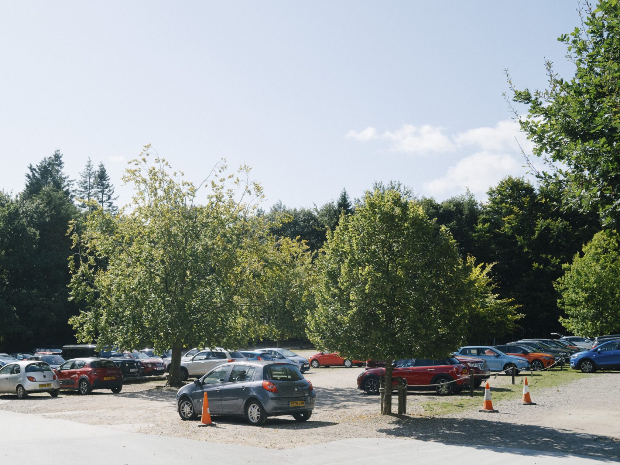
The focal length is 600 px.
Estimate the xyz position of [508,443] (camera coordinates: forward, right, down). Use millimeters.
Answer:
(13696, 4347, 4658)

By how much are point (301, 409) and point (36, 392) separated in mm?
16306

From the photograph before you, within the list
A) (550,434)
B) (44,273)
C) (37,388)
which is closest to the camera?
(550,434)

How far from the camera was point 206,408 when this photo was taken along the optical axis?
1594 cm

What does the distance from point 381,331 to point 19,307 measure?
4782cm

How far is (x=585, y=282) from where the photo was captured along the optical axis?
42.7 m

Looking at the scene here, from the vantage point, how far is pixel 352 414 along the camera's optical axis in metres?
18.3

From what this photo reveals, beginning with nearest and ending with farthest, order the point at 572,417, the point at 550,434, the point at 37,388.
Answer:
the point at 550,434 < the point at 572,417 < the point at 37,388

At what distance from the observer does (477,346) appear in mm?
32518

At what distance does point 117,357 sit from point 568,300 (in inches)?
1216

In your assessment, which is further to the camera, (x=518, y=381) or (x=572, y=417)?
(x=518, y=381)

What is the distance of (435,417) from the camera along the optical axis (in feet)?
57.6

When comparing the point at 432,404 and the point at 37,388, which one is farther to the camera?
the point at 37,388

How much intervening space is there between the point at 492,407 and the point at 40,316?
155 feet

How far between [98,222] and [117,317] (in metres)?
5.14

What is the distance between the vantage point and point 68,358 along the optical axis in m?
40.9

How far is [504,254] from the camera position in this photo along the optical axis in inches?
2363

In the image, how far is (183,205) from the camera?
30.2 metres

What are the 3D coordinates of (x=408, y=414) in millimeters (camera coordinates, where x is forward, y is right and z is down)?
(17985, 2864, 5379)

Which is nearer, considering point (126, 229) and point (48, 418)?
point (48, 418)

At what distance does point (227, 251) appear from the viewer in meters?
29.9

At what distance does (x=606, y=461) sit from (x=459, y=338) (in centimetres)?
547

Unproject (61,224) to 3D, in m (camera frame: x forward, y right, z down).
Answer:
(63.91, -27.19, -0.88)
